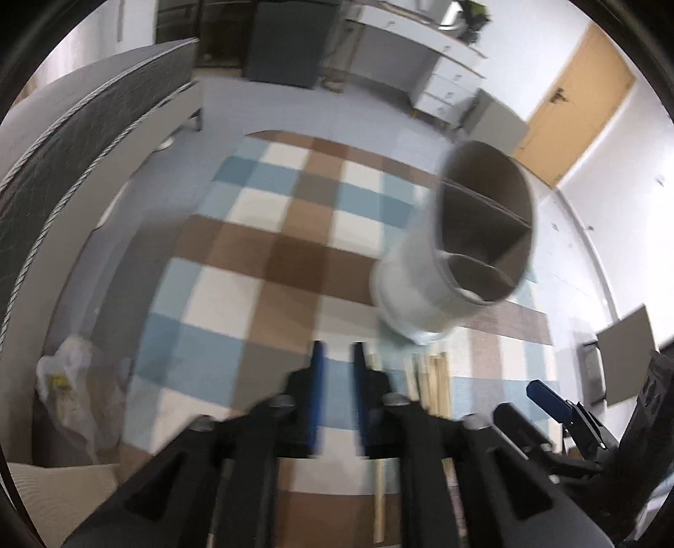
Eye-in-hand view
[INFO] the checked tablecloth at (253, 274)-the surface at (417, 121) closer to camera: The checked tablecloth at (253, 274)
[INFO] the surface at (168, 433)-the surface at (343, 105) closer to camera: The surface at (168, 433)
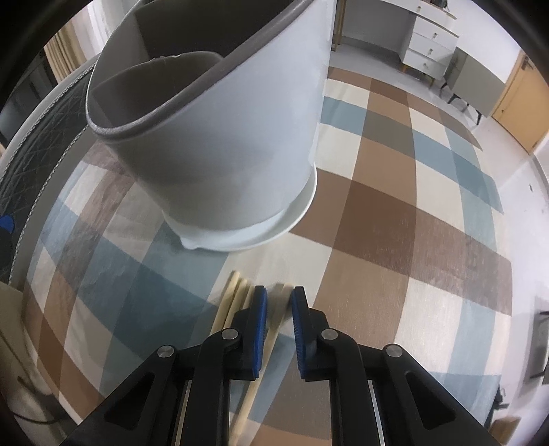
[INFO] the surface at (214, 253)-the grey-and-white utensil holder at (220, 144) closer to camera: The grey-and-white utensil holder at (220, 144)
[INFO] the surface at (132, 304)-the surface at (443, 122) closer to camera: The surface at (132, 304)
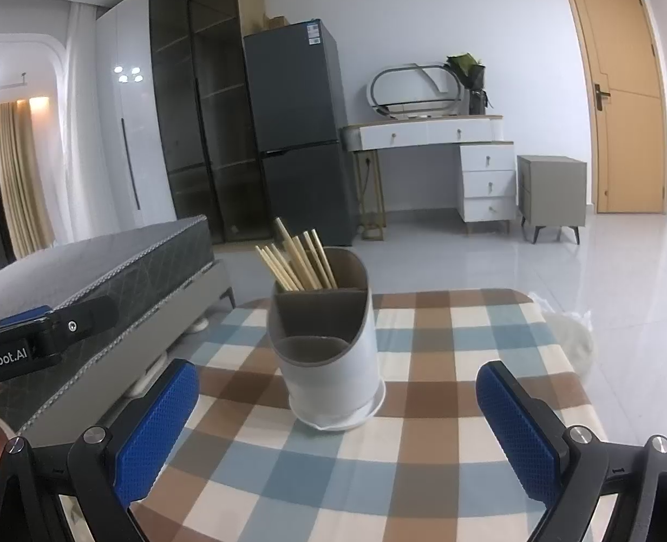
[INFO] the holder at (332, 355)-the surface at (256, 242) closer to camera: The holder at (332, 355)
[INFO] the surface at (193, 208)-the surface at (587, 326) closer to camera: The surface at (587, 326)
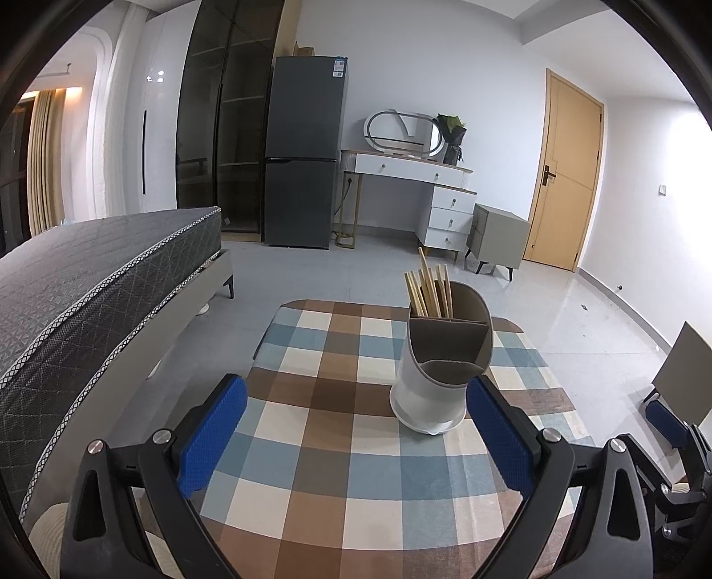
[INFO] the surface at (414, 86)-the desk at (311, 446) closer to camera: The desk at (311, 446)
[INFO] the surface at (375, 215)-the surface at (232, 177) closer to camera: The surface at (232, 177)
